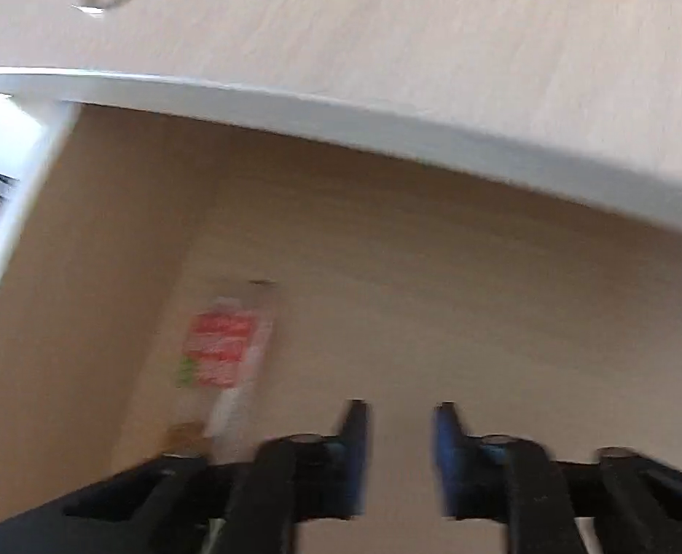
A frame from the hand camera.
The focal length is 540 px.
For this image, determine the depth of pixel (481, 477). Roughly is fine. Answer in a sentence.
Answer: The camera is 9cm from pixel (481, 477).
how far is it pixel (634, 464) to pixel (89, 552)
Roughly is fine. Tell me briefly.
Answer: Close to 8cm.
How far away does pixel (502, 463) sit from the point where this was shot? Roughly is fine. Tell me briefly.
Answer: 9cm from the camera.
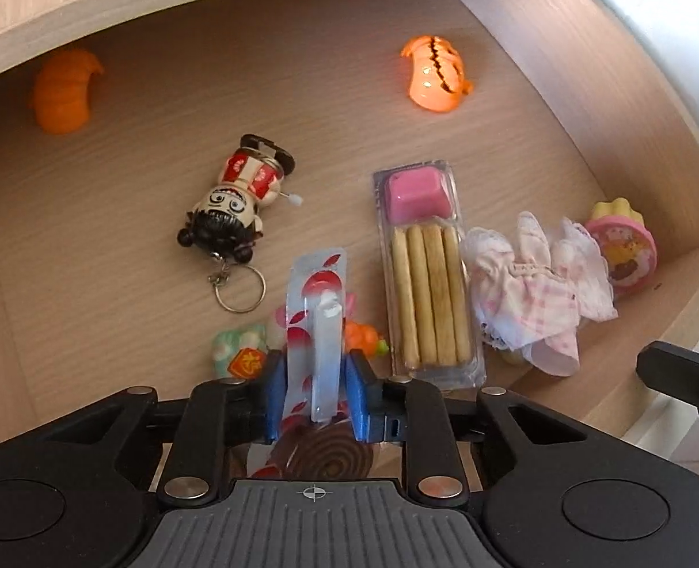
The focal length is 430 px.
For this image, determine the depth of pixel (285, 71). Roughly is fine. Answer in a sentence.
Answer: The camera is 24cm from pixel (285, 71).
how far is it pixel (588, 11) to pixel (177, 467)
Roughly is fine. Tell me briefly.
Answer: Close to 34cm.
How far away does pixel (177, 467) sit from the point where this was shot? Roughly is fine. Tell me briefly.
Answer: 6cm from the camera.
